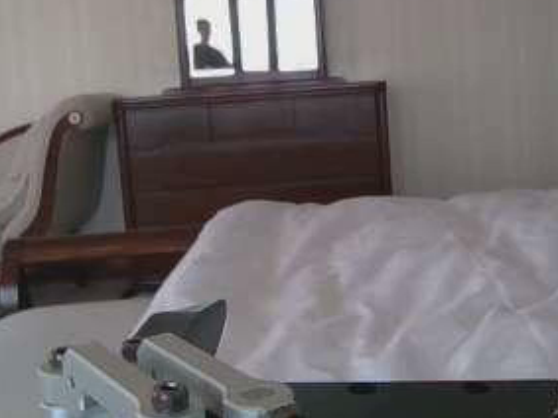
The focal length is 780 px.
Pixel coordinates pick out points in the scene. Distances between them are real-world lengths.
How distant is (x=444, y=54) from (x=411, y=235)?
255.8 centimetres

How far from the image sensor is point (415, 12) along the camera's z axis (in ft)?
12.185

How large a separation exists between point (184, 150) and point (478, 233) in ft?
6.984

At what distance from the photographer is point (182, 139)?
3.356 m

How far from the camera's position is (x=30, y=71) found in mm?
3793

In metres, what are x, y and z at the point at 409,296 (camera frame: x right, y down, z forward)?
(0.180, 0.120, 1.073)

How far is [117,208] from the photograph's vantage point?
3.723 m

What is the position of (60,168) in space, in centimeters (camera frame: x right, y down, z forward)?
(-84.8, -16.5, 314.5)

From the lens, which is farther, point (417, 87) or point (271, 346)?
point (417, 87)

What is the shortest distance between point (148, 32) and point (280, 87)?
833 millimetres

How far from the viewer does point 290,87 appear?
10.858 ft

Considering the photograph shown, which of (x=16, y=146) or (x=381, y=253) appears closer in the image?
(x=381, y=253)

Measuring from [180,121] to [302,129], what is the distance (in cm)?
51.8

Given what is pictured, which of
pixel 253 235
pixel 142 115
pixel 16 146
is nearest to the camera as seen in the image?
pixel 253 235

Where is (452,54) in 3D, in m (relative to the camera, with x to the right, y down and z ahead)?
(0.859, -0.766, 3.746)

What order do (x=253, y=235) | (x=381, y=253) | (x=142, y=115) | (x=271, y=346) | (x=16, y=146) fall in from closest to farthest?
(x=271, y=346) → (x=381, y=253) → (x=253, y=235) → (x=142, y=115) → (x=16, y=146)

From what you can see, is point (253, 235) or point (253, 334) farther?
point (253, 235)

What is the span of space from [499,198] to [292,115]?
171.8 centimetres

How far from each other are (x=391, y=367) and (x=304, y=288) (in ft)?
1.112

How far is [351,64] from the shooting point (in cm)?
376.4

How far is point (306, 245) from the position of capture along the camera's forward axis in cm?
141.6

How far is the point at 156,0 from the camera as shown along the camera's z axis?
12.216 ft

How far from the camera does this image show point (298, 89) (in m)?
3.309
